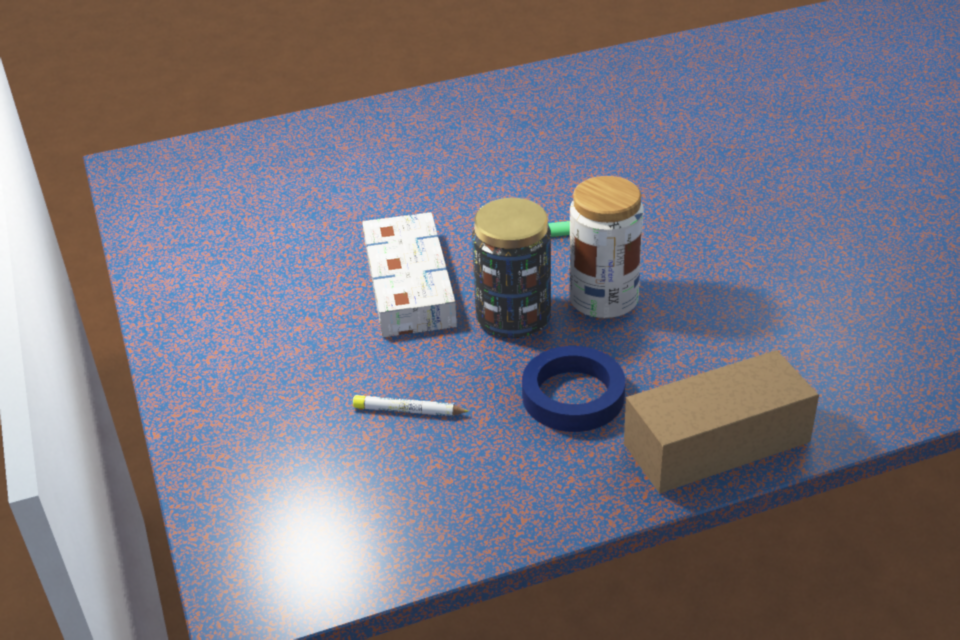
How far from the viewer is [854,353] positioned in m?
1.34

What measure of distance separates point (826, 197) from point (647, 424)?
21.78 inches

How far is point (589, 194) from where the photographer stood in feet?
4.37

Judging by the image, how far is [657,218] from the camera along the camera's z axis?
155.1 cm

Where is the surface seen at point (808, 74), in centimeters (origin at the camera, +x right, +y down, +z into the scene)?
(48.6, -36.3, 182.5)

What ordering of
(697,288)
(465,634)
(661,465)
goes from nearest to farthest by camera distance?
(661,465) < (697,288) < (465,634)

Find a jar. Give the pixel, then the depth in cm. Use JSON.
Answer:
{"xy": [605, 246], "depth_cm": 133.0}

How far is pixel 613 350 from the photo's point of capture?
1.36 metres

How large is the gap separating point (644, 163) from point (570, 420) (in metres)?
0.52

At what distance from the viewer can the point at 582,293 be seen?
4.541 feet

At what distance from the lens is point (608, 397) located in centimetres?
126.4

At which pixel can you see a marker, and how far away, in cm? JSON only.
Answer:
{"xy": [407, 406], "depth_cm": 128.4}

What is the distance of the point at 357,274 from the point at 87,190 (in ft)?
5.80

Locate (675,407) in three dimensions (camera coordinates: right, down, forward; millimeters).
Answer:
(188, 84, 1189)

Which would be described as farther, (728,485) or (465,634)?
(465,634)

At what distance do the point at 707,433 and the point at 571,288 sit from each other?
0.30m

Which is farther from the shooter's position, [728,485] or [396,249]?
[396,249]

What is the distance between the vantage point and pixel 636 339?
1.37 m

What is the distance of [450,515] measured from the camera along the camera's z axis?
1179mm
